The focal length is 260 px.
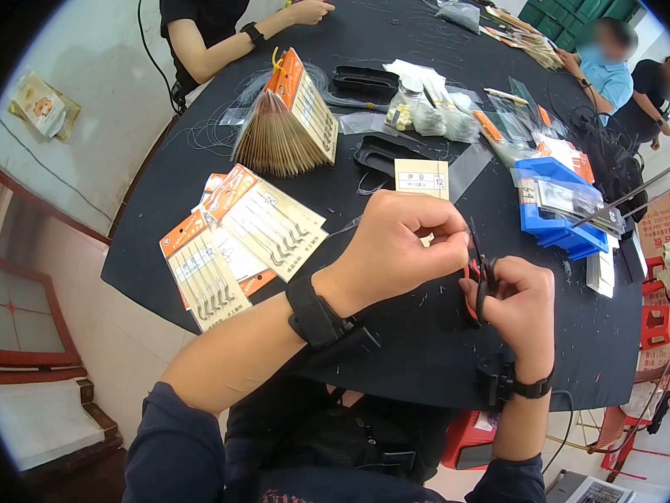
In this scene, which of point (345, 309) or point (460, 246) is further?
point (345, 309)

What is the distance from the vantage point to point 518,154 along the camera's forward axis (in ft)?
1.09

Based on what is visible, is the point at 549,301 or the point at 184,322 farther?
the point at 184,322

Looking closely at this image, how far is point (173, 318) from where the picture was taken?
261mm

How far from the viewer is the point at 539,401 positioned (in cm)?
18.4

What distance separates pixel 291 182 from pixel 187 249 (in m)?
0.15

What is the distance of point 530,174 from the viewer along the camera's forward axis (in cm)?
29.6

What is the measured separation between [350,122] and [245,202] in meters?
0.19

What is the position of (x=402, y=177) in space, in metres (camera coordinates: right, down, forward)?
(0.080, -0.089, 0.291)

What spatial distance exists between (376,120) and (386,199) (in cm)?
24.0

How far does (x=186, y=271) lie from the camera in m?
0.27

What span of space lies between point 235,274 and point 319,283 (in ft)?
0.40

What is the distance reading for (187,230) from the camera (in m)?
0.28

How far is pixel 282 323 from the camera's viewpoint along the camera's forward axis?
0.657 feet

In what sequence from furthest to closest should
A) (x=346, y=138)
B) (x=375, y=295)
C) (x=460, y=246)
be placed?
(x=346, y=138), (x=375, y=295), (x=460, y=246)

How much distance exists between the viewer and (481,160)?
0.34m

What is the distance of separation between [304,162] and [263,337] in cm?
21.2

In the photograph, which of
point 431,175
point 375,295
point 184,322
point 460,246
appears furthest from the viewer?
point 431,175

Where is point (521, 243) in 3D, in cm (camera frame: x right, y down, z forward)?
(27.5, -1.6, 31.0)

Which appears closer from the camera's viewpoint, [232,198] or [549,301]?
[549,301]

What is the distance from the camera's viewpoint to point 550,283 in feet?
0.60

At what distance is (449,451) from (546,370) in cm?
52.5

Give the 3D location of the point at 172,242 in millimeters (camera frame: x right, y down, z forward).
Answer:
(-203, -14, 275)
